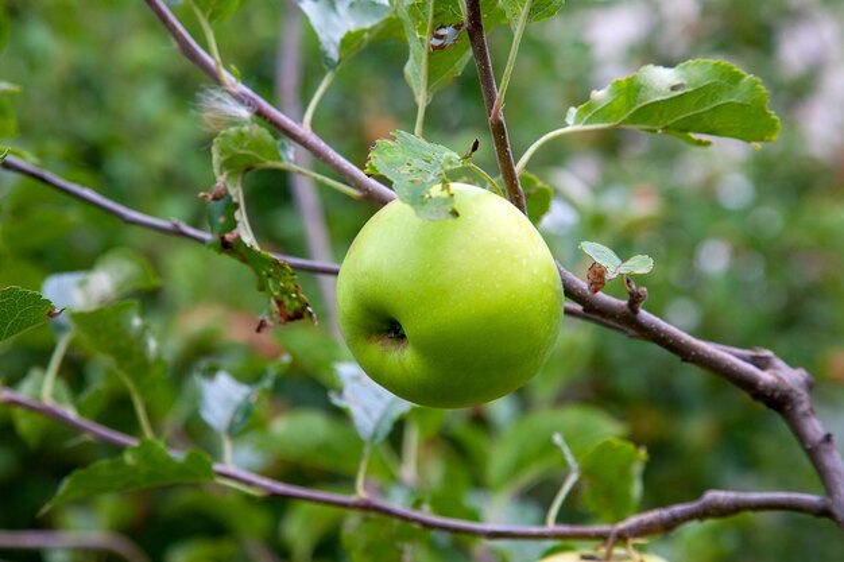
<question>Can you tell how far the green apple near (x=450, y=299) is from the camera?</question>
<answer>Close to 0.434 m.</answer>
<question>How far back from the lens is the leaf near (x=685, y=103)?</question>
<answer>It's about 0.489 m away.</answer>
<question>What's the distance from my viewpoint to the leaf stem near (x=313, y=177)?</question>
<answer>0.492 m, roughly.</answer>
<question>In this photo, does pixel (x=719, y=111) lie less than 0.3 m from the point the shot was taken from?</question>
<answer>No.</answer>
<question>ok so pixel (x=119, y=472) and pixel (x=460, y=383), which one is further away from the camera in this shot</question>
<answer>The more distant is pixel (x=119, y=472).</answer>
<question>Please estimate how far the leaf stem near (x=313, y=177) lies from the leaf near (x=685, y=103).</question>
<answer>Roughly 0.129 m.</answer>
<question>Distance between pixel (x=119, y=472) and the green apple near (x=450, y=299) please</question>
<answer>approx 0.195 m</answer>
